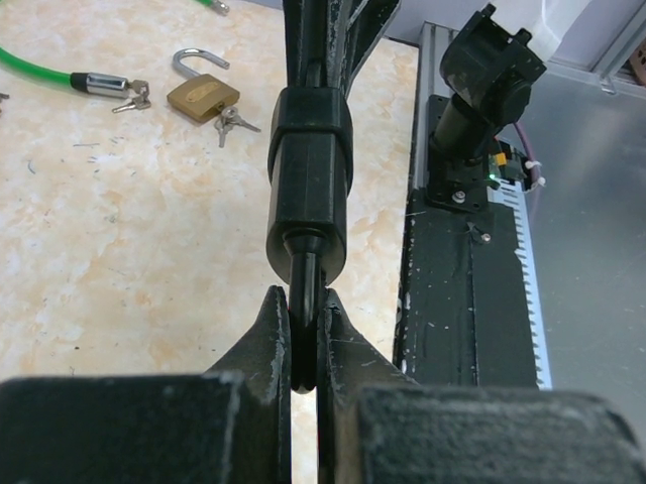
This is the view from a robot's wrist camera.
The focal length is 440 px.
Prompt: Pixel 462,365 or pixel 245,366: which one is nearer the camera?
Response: pixel 245,366

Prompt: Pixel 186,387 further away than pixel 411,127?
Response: no

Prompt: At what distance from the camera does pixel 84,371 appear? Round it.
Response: approx. 0.30 meters

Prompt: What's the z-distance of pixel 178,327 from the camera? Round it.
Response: approx. 0.34 meters

